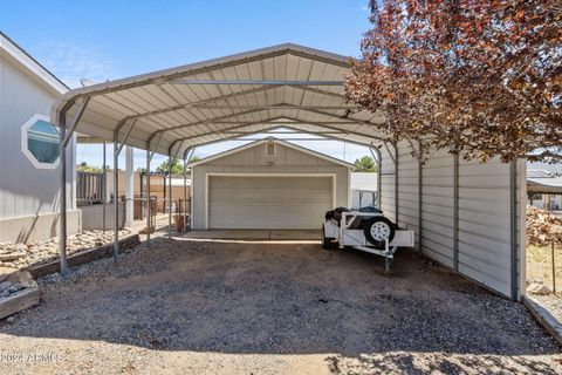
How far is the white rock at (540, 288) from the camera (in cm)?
500.4
